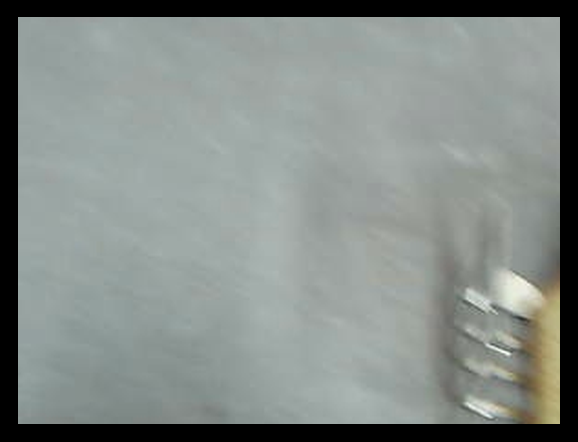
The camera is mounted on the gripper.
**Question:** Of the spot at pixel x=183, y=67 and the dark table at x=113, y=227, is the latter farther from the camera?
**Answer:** No

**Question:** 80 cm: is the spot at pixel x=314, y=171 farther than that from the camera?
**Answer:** No

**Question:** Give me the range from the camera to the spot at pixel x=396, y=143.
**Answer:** 43.3 cm

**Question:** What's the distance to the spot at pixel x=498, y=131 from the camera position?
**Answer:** 46.5 cm

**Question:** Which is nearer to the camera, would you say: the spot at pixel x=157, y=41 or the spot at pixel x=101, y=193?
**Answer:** The spot at pixel x=101, y=193

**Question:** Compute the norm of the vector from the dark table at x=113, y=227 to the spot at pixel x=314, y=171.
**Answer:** 10.3 cm

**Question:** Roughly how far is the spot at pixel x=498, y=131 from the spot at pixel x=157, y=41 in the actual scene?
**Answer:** 18.9 cm

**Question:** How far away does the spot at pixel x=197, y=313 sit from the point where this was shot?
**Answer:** 33.0 cm

